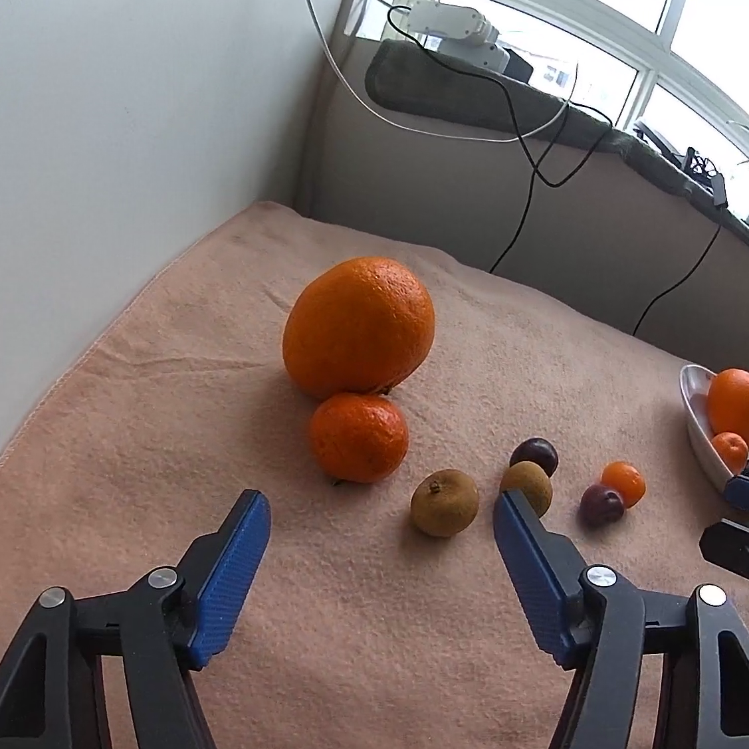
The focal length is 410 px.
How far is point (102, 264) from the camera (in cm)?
15.8
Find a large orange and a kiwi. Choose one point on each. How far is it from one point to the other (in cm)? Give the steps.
Large orange: at (358, 329), depth ≈ 16.3 cm
Kiwi: at (447, 498), depth ≈ 15.0 cm
Difference across the image ≈ 7.4 cm
Depth difference = 16.3 - 15.0 = 1.3 cm
Straight-line distance = sqrt(difference across the image^2 + depth difference^2) = sqrt(7.4^2 + 1.3^2) = 7.5 cm
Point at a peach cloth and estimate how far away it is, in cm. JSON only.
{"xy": [381, 674], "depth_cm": 11.3}
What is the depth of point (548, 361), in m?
0.280
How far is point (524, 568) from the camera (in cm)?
8.8
